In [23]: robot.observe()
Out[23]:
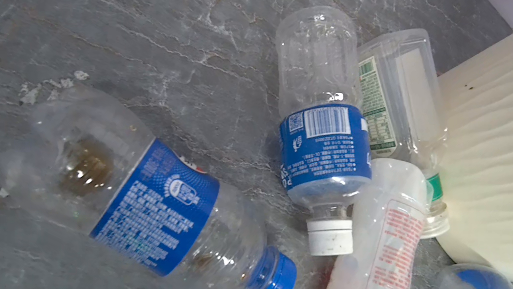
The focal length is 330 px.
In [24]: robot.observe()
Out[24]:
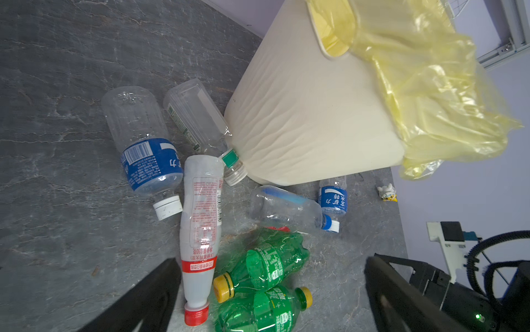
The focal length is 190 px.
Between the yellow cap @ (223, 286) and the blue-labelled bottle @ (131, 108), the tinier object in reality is the yellow cap.
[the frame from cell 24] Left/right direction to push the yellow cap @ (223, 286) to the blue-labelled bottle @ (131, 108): left.
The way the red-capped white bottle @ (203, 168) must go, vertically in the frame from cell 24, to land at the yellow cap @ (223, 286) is down.
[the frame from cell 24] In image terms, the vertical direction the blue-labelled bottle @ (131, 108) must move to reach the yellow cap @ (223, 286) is down.
